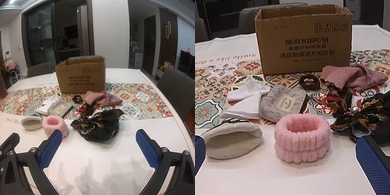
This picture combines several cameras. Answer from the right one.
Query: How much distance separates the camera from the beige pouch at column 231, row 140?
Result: Its depth is about 278 mm.
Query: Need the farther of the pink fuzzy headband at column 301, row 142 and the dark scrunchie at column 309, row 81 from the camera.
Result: That would be the dark scrunchie.
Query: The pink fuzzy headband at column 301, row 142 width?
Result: I'd estimate 80 mm.
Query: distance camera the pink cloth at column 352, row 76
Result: The pink cloth at column 352, row 76 sits about 395 mm away.
